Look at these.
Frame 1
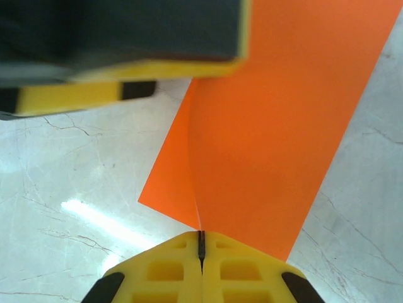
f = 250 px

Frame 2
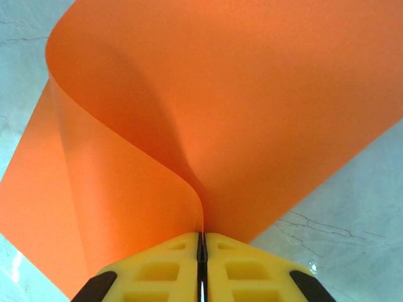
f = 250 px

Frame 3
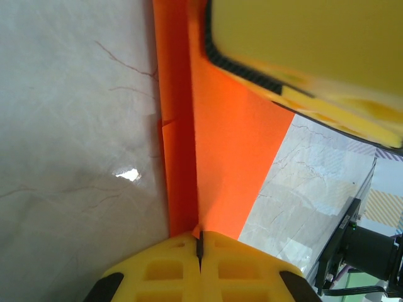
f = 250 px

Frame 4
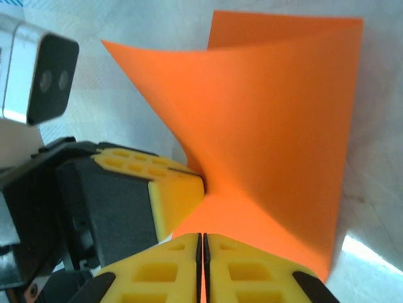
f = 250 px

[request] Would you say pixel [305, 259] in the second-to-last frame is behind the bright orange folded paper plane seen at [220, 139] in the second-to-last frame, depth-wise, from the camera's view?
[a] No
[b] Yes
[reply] b
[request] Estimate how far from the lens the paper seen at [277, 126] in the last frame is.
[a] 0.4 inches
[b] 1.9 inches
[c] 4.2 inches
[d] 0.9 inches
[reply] c
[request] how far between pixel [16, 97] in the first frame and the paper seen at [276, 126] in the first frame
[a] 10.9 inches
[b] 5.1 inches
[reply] b
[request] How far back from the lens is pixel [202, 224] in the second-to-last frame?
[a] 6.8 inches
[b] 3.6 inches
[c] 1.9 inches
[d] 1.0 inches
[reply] b
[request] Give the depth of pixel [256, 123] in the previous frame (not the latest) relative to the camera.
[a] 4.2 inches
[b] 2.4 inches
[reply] a
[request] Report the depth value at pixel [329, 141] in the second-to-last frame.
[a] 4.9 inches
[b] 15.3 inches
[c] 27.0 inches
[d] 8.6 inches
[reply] d
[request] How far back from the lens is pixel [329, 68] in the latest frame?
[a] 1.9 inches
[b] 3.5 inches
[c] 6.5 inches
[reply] b
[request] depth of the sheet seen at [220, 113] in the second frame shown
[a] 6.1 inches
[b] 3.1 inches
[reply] b
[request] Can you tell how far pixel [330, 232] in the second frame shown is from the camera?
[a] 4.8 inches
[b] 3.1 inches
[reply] b
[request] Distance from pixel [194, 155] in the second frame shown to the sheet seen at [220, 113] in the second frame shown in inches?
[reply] 0.7 inches
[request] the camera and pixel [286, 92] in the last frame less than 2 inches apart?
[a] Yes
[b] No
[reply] b
